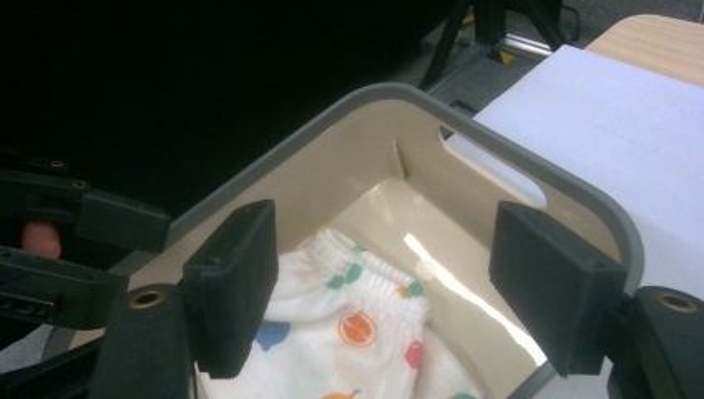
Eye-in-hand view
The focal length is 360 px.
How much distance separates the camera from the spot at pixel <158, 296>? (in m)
0.065 m
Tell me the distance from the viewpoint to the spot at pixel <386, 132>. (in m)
0.271 m
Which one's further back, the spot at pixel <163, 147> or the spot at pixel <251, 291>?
The spot at pixel <163, 147>
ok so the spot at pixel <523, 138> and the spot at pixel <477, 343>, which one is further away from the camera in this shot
The spot at pixel <523, 138>
